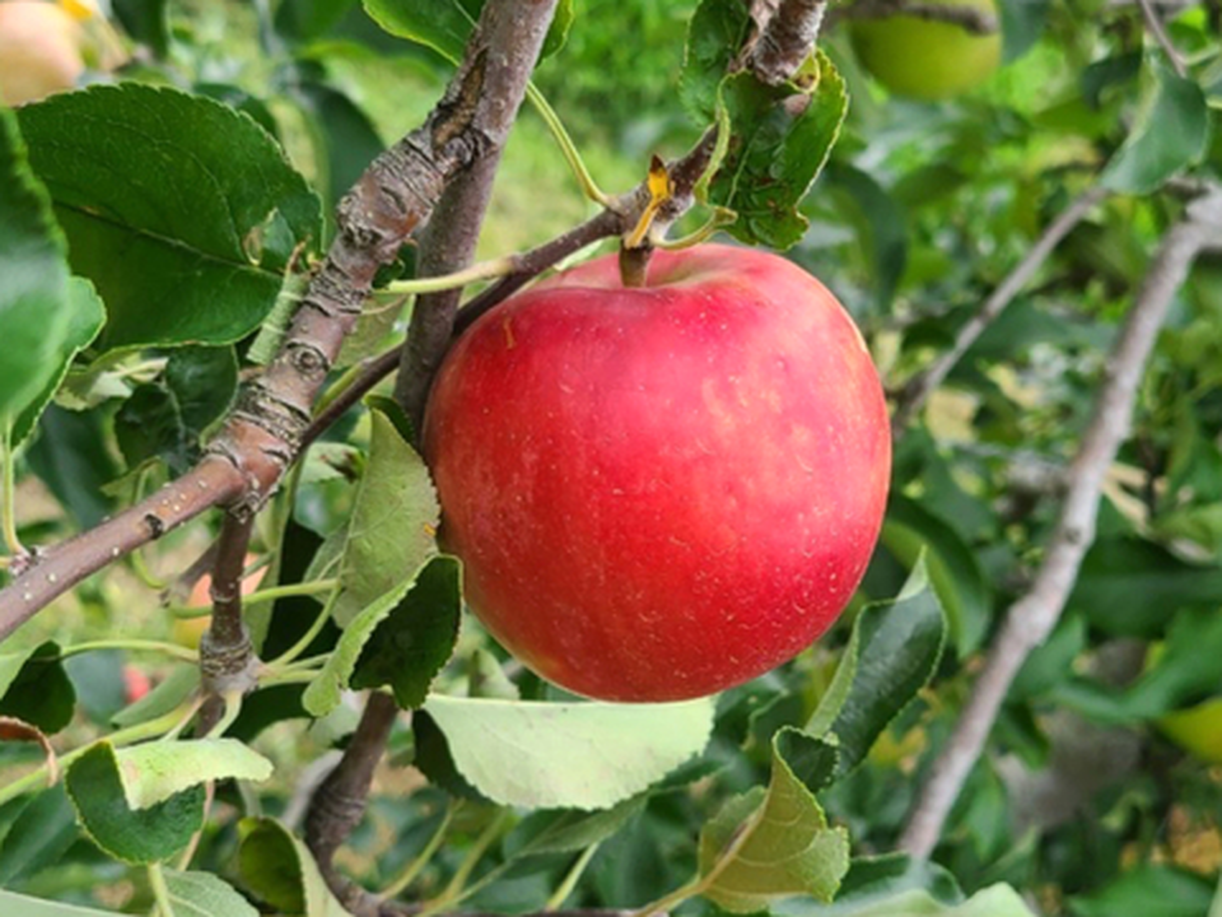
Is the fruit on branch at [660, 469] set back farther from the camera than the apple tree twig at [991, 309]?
no

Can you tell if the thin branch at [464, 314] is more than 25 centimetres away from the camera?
yes

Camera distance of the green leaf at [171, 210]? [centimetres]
36.0 centimetres

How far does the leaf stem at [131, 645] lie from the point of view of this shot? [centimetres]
37.1 centimetres

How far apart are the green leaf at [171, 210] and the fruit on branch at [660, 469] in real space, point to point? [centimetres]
9.1 centimetres

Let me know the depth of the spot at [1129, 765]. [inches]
29.1 inches

